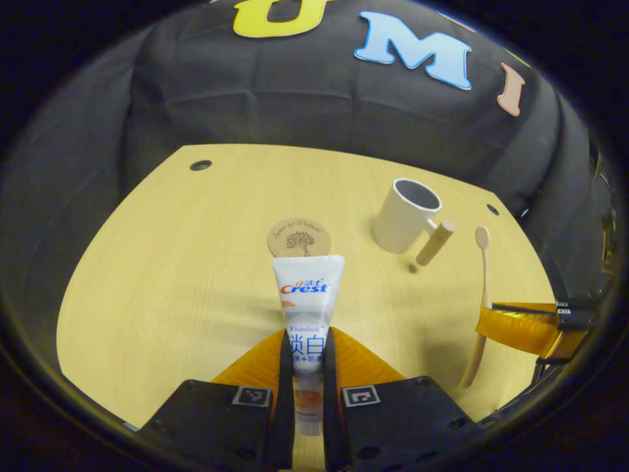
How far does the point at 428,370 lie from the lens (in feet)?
0.631

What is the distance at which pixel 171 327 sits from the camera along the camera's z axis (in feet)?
0.644

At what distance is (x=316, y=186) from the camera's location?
446 millimetres

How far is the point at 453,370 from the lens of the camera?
0.187 metres

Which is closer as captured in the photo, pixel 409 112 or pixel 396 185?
pixel 396 185

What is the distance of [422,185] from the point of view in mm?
306

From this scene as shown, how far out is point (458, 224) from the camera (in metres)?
0.420

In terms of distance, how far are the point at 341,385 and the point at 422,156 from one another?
0.819 meters

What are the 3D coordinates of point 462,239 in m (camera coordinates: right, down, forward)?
(0.329, 0.007, 0.385)

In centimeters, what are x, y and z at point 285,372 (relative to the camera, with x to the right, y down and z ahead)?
(-1.4, 7.6, 8.2)

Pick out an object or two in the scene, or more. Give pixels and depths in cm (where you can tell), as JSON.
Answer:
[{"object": "round coaster", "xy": [299, 238], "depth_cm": 32.9}, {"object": "cup", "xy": [407, 215], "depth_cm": 27.7}, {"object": "toothbrush", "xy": [484, 275]}, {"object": "wooden worktop", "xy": [164, 275], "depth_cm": 24.6}, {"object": "toothpaste", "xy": [306, 308], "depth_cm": 11.7}]

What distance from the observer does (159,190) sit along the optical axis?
1.251 ft

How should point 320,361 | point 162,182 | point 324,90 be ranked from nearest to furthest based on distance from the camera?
point 320,361, point 162,182, point 324,90

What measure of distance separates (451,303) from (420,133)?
647mm

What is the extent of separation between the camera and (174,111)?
1.739ft

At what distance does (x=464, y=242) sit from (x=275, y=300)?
40.9 centimetres

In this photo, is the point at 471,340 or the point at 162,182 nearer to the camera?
the point at 471,340

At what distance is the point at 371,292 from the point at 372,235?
4.78 inches
